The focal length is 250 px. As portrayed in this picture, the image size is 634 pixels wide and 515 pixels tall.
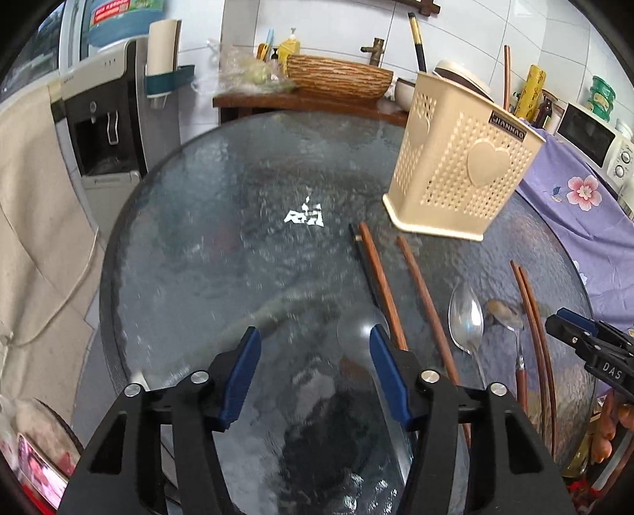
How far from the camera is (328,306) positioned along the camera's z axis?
17.1 centimetres

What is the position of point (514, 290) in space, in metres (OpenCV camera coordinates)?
(0.228, 0.035, 0.212)

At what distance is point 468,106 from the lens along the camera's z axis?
0.451 ft

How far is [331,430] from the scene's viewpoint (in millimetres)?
113

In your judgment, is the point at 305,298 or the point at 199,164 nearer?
the point at 305,298

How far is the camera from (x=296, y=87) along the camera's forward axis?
0.687m

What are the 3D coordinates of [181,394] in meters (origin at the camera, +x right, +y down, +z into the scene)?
(-0.044, 0.043, 0.060)

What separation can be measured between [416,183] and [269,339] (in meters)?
0.181

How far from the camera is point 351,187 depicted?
0.287 metres

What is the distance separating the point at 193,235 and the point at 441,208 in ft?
0.790

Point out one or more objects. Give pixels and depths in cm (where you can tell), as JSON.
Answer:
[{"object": "cream perforated utensil holder", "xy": [459, 162], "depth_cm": 18.0}, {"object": "brown chopstick", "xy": [506, 76]}, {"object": "microwave", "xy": [592, 134]}, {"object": "round glass table", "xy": [237, 245]}, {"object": "water dispenser", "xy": [106, 117]}, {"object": "woven basin", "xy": [337, 80], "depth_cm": 60.8}]

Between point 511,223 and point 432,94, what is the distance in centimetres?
30.4

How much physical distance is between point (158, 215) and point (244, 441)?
21.9 centimetres

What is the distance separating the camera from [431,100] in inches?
6.24

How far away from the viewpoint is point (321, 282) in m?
0.184

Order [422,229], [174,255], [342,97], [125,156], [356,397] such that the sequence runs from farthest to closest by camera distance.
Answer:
[342,97] > [125,156] > [422,229] > [174,255] > [356,397]

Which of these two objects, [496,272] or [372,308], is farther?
[496,272]

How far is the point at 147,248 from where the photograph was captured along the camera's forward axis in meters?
0.180
